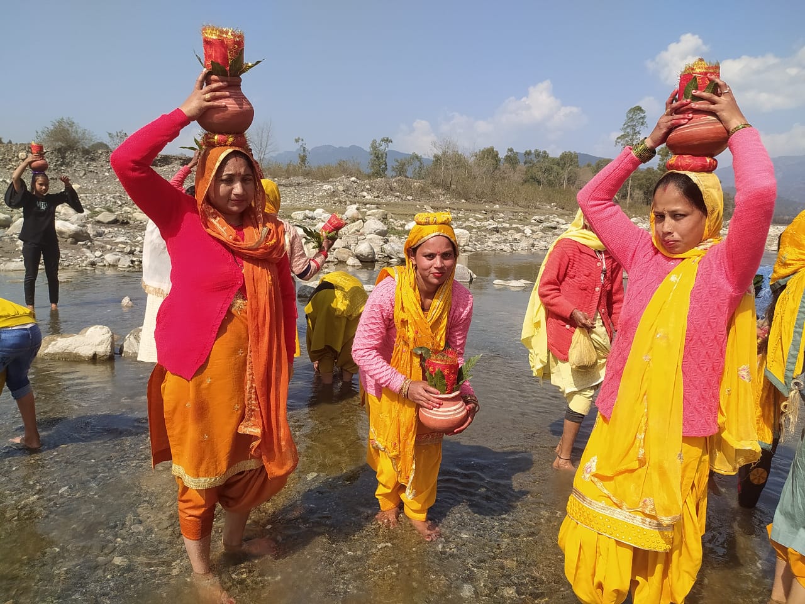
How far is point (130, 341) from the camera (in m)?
6.246
